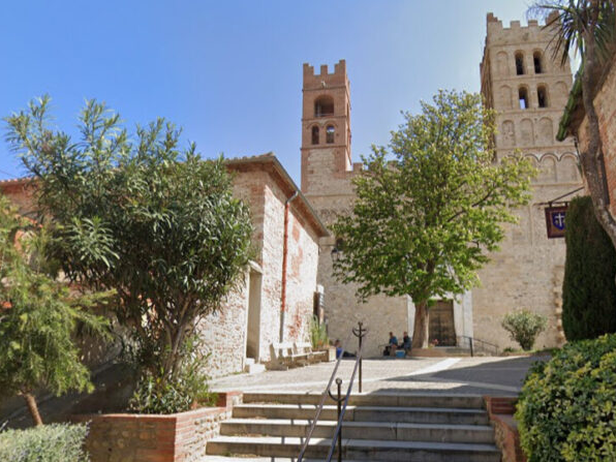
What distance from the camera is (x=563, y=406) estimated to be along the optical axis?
4077 mm

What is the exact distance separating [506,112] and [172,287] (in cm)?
2529

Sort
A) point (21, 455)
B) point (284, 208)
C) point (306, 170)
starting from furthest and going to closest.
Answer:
1. point (306, 170)
2. point (284, 208)
3. point (21, 455)

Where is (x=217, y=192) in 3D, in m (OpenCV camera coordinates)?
(-1.24, -0.52, 6.69)

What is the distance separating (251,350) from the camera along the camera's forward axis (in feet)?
38.7

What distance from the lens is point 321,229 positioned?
19.2 meters

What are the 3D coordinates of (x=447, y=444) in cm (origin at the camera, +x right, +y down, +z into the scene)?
(150, 232, 546)

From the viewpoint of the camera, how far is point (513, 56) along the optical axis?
92.6 ft

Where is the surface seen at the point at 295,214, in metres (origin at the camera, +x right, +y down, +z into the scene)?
(-0.42, -0.52, 15.54)

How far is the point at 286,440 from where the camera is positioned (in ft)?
19.2

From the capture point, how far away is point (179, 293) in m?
6.27

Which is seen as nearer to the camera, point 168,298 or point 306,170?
point 168,298

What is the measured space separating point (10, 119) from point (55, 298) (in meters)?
2.24

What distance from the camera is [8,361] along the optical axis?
15.2 ft

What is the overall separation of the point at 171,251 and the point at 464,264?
42.2 feet

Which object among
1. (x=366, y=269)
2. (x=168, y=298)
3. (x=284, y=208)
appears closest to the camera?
(x=168, y=298)

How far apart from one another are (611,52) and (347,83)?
2486 cm

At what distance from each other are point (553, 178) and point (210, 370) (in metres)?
21.8

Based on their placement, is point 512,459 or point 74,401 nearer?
point 512,459

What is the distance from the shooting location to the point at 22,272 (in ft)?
15.4

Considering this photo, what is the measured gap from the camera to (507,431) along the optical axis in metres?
4.90

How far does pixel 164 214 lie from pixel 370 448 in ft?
11.7

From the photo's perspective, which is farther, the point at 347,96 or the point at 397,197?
the point at 347,96
